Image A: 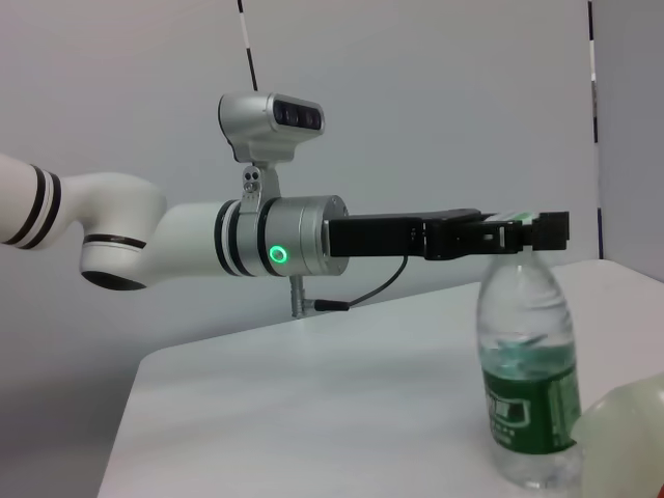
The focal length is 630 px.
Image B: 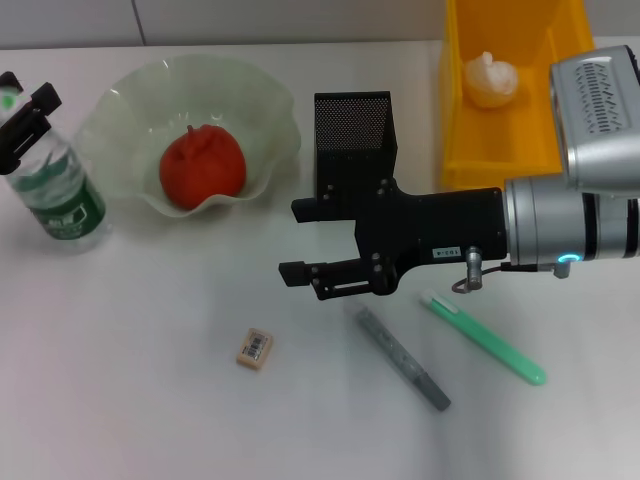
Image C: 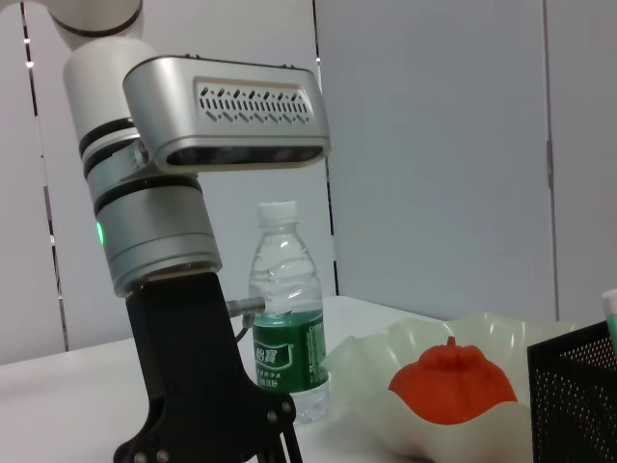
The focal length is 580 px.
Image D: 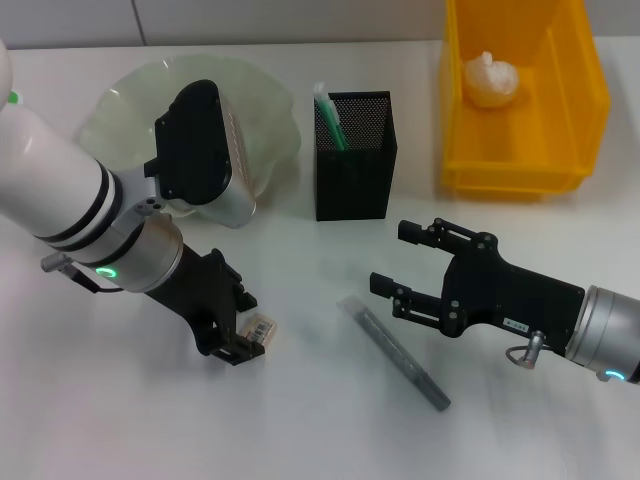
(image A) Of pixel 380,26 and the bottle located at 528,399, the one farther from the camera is pixel 380,26.
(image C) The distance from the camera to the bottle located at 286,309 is 46 centimeters.
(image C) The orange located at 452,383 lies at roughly 39 centimeters from the camera.
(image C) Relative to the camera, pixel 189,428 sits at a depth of 25 centimeters.
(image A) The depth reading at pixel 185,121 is 72 centimeters.
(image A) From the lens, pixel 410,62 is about 74 centimeters away.
